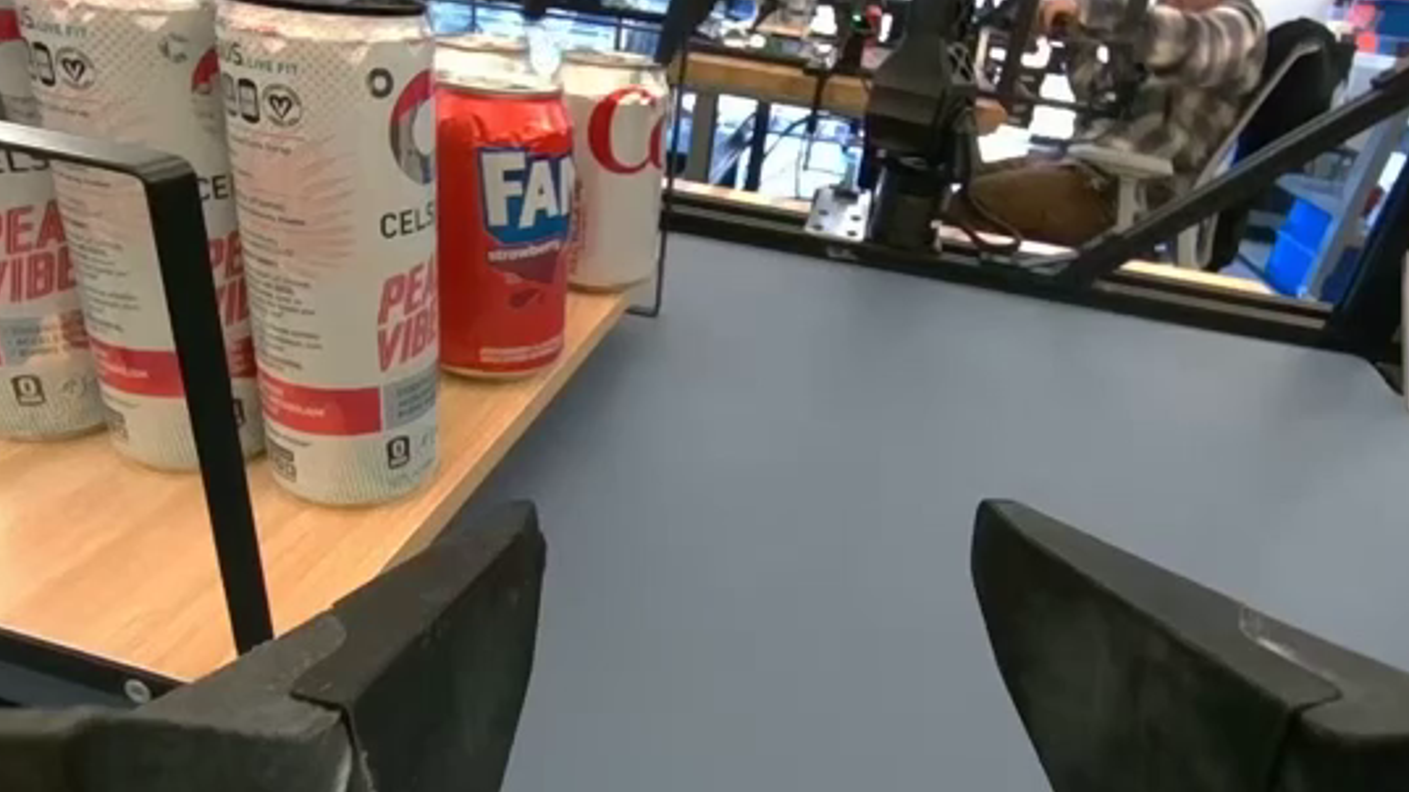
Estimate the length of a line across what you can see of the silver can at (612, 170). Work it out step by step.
True span ≈ 12.5 cm
Endpoints: (612, 53), (612, 287)
Apparent span = 287 − 53 = 234 px
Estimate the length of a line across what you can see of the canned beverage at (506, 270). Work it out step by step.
True span ≈ 12.2 cm
Endpoints: (506, 77), (506, 376)
Apparent span = 376 − 77 = 299 px
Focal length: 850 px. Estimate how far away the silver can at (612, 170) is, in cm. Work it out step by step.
Depth = focal length × true span ÷ apparent span = 850 × 12.5 ÷ 234 = 45.4 cm
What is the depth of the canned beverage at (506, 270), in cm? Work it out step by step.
Depth = focal length × true span ÷ apparent span = 850 × 12.2 ÷ 299 = 34.7 cm
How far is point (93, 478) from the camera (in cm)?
29.0
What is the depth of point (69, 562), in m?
0.250
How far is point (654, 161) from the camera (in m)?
0.465
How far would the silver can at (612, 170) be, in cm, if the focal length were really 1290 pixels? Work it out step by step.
Depth = focal length × true span ÷ apparent span = 1290 × 12.5 ÷ 234 = 68.9 cm
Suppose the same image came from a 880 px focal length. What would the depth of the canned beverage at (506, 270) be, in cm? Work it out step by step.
Depth = focal length × true span ÷ apparent span = 880 × 12.2 ÷ 299 = 35.9 cm
